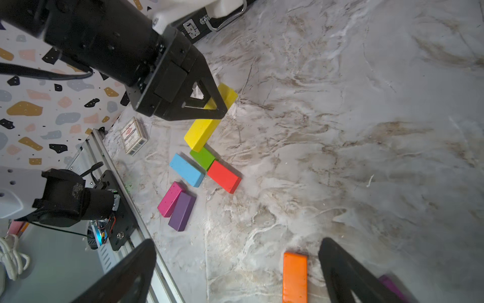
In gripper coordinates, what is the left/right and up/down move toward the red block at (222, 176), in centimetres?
3.0 left; 8.3 down
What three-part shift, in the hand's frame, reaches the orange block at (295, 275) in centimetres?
7.0 right; 13.8 down; 6.3 forward
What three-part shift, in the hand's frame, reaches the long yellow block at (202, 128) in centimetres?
4.8 left; 1.3 up; 14.6 forward
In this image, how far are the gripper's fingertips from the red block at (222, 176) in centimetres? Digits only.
20.6
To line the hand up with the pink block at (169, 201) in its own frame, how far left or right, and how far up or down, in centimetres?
13.7 left; 14.2 down
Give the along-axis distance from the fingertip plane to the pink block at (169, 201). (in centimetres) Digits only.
19.1
